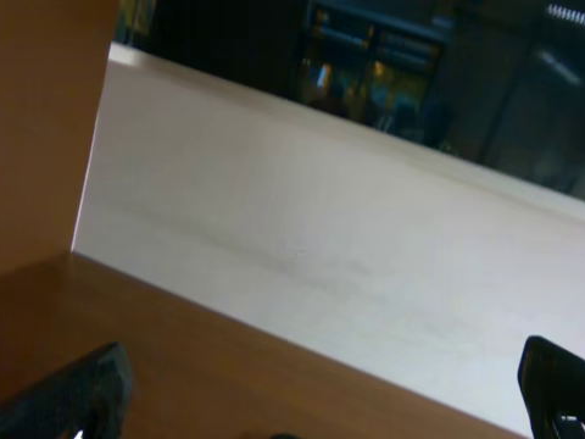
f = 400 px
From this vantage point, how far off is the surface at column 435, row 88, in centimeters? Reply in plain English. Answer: The distance from the camera to the surface at column 435, row 88 is 70.9 cm.
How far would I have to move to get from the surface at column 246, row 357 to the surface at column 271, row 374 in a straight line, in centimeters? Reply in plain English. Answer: The actual distance between the surface at column 246, row 357 and the surface at column 271, row 374 is close to 4.9 cm.
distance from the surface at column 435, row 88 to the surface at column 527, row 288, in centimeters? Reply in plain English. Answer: Straight-line distance, the surface at column 435, row 88 to the surface at column 527, row 288: 38.5 cm.
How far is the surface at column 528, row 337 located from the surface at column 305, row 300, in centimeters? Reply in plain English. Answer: The distance separating the surface at column 528, row 337 and the surface at column 305, row 300 is roughly 36.3 cm.
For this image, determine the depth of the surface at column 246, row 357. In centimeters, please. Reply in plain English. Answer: From where the picture was taken, the surface at column 246, row 357 is about 62.0 cm away.
